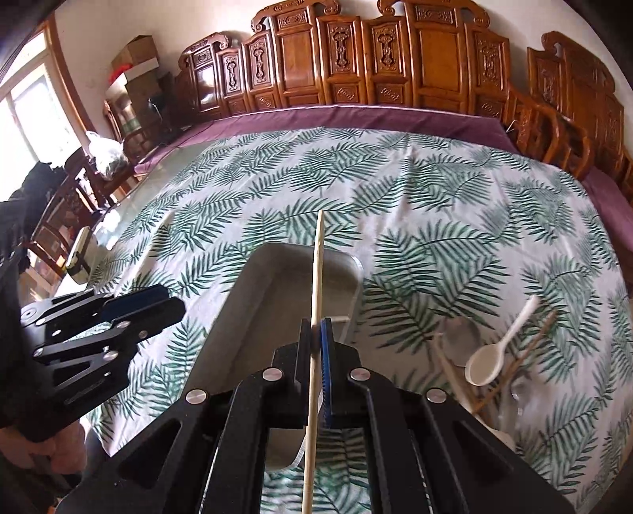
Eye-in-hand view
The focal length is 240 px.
At what distance from the camera does point [493, 222] appear?
=> 28.8 cm
What distance is the leaf-print tabletop at [435, 222] from the camera at? If something is missing from the image, reply "N/A".
=> 30.9 cm
